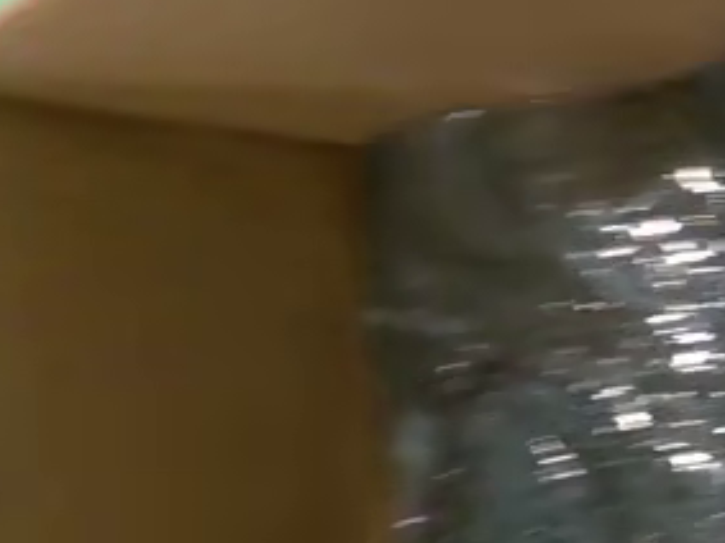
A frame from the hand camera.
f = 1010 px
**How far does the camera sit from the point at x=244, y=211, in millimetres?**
around 313 mm

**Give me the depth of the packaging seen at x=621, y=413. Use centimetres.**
around 26.4 cm

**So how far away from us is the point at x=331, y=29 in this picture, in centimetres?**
around 22.1 cm

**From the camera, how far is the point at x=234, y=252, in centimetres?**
around 31.1 cm

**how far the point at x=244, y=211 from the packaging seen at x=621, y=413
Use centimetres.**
around 12.7 cm

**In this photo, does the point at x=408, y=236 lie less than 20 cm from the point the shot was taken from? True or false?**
false

